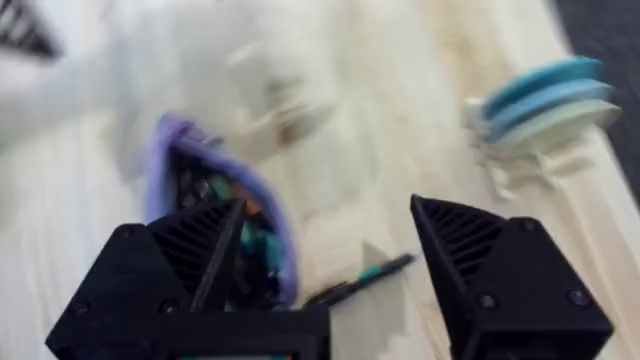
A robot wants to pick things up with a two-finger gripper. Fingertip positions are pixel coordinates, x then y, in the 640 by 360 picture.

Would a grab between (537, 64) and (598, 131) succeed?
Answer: Yes

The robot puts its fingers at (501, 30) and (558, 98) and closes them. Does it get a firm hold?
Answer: No

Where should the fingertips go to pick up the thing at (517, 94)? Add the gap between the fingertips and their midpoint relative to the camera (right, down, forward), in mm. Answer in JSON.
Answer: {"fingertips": [[543, 59], [587, 137]], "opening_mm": 89, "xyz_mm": [238, -76, 362]}

